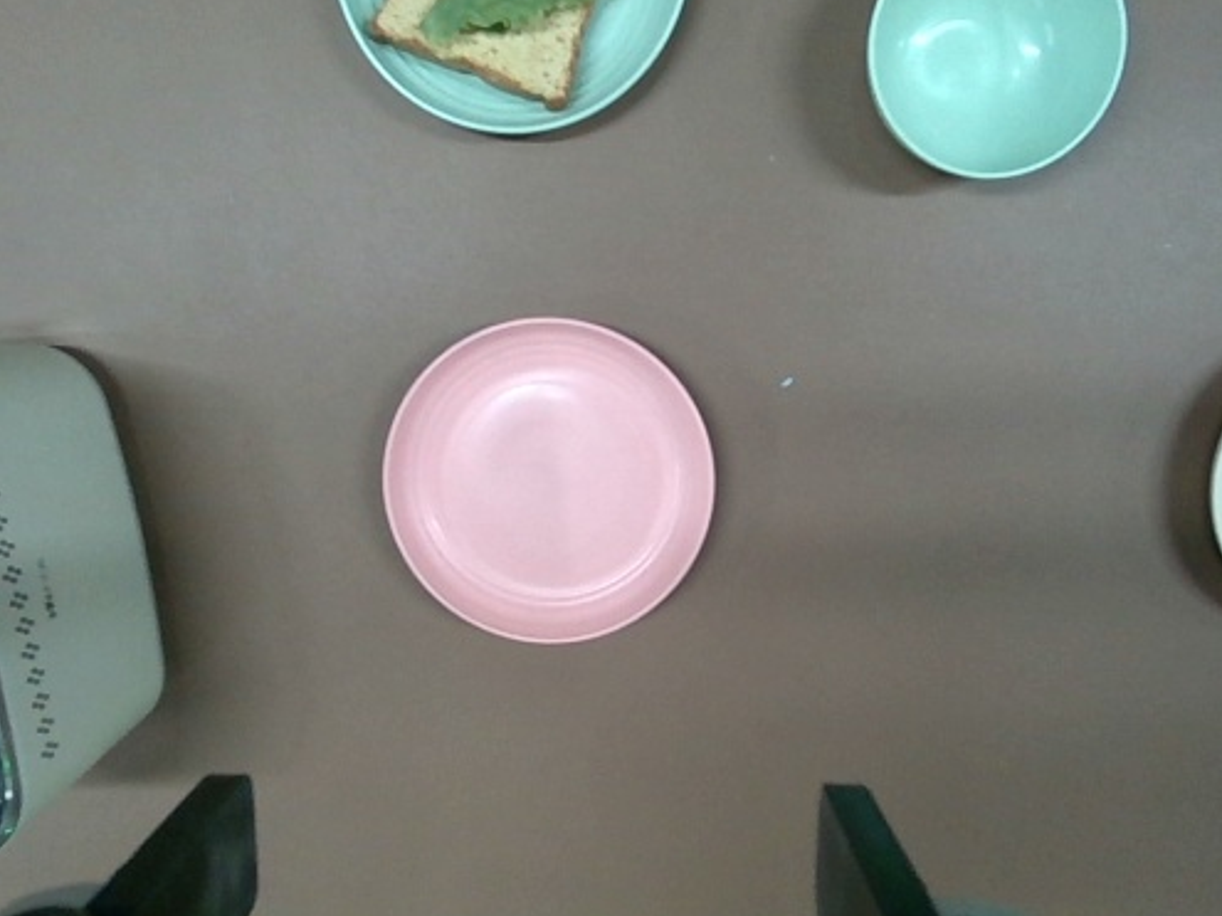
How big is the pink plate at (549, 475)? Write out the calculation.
Real span ≈ 19.8 cm
Opposite edges: (383, 480), (712, 480)
Apparent span = 712 - 383 = 329 px
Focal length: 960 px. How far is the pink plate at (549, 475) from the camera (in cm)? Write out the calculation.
Distance = focal length × real span / apparent span = 960 × 19.8 / 329 = 57.8 cm
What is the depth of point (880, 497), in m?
0.59
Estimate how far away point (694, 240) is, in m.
0.57
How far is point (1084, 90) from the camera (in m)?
0.52
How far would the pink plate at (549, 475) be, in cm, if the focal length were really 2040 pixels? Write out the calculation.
Distance = focal length × real span / apparent span = 2040 × 19.8 / 329 = 122.8 cm
